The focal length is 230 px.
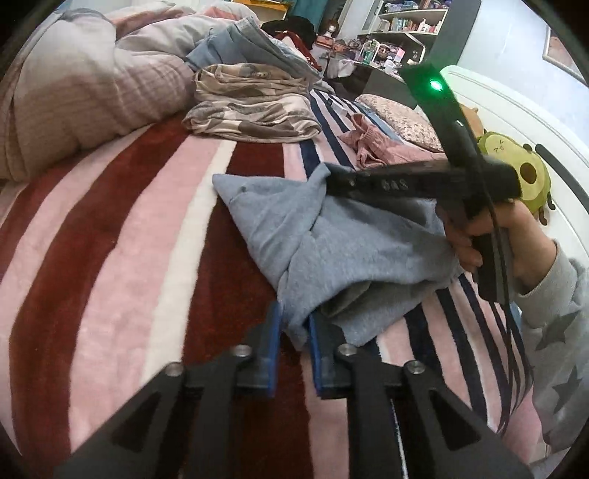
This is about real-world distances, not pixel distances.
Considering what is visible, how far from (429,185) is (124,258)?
22.1 cm

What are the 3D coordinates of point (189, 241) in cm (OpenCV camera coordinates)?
(-8.3, -0.5, 16.7)

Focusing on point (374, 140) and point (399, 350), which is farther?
point (374, 140)

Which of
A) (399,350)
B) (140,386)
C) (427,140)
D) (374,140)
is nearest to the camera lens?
(140,386)

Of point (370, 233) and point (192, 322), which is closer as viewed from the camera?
point (192, 322)

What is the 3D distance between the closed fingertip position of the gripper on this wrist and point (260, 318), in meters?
0.029

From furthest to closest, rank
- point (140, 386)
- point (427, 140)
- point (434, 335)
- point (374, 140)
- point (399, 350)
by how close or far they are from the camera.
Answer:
point (427, 140), point (374, 140), point (434, 335), point (399, 350), point (140, 386)

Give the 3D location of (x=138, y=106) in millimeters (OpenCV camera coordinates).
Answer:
(-214, -197, 211)

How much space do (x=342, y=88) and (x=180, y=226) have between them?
195.5 cm

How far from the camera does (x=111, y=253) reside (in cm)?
13.3

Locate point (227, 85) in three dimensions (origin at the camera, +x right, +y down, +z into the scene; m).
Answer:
(-0.117, -0.292, 0.317)

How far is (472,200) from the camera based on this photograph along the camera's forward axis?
117 millimetres

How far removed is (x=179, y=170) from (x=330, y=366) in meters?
0.245

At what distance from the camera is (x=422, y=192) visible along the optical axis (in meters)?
0.128

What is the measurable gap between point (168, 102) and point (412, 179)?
1.213 feet

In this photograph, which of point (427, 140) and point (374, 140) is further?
point (427, 140)

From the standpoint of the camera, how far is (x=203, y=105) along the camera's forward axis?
10.88 inches

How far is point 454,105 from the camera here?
9.9cm

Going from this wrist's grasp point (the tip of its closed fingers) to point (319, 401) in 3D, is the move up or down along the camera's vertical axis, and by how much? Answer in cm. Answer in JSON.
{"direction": "down", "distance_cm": 6.0}

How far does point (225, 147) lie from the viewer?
0.943 feet

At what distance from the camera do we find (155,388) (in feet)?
0.173

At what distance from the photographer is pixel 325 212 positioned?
0.173 metres

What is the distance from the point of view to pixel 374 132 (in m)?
0.380

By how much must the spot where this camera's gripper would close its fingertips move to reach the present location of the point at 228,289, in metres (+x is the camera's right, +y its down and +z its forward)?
(-0.045, -0.006, 0.022)

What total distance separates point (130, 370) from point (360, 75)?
1.743 meters

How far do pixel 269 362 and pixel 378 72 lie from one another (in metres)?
1.589

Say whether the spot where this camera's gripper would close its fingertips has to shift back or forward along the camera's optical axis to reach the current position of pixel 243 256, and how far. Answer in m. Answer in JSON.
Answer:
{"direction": "forward", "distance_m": 0.044}
